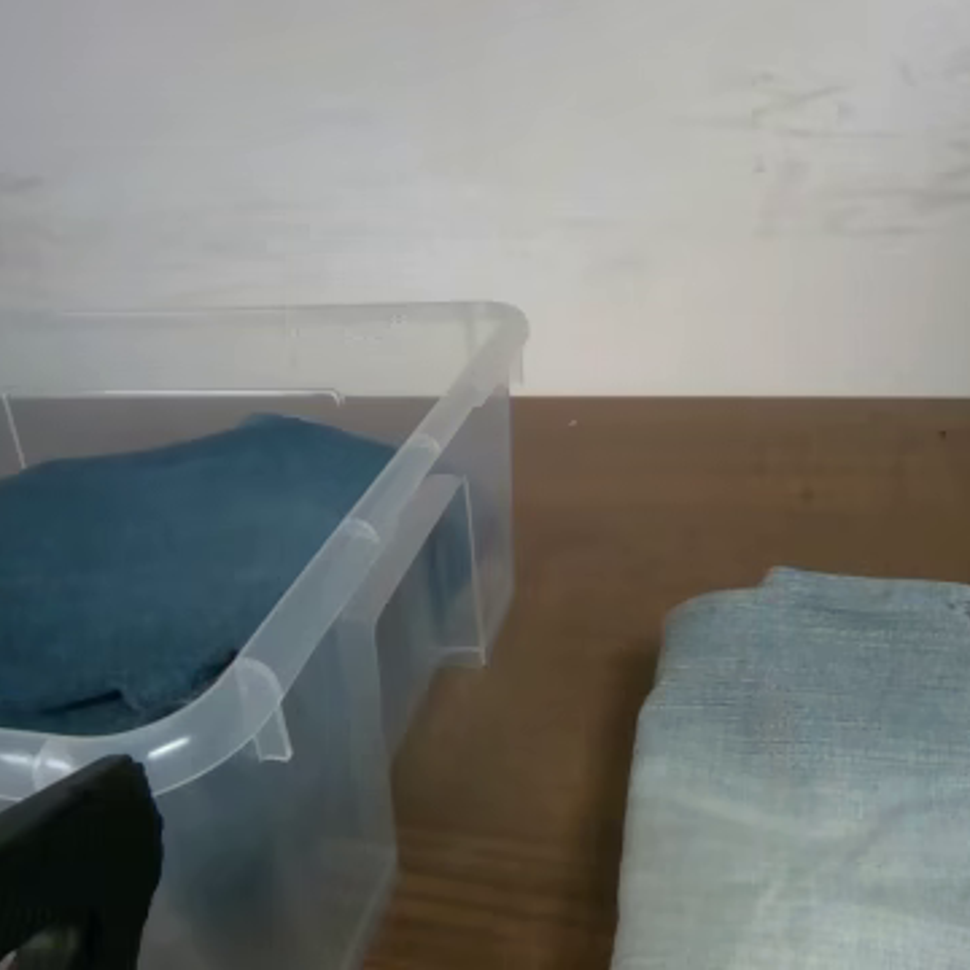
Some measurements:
Could you estimate how far the grey jeans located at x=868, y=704 is from the fingertips of the gripper?

around 20.4cm

Report the distance the teal garment located at x=44, y=604 lies ahead of the fingertips along the gripper's heading.

around 21.2cm

Is the teal garment located at x=44, y=604 leftward or rightward of the gripper?

left

